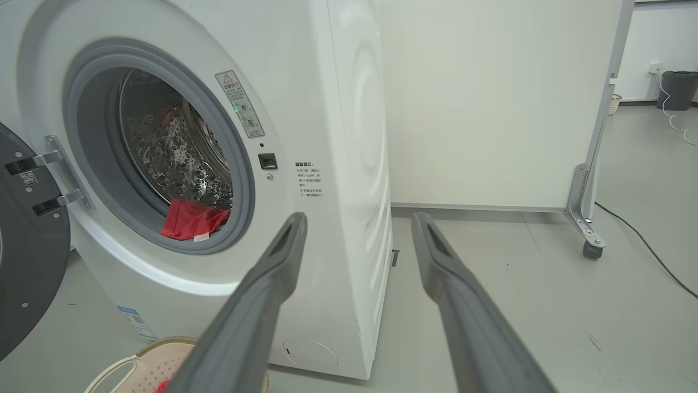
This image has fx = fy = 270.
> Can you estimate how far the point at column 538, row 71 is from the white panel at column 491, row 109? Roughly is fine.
Around 145 mm
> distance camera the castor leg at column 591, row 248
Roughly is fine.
Around 736 mm
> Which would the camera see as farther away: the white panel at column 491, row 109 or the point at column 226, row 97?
The white panel at column 491, row 109
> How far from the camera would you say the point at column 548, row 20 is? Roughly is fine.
Around 642 mm
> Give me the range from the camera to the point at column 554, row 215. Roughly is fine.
Around 955 mm
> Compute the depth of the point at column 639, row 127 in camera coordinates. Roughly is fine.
Around 1729 mm
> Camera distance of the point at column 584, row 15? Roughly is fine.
Around 614 mm
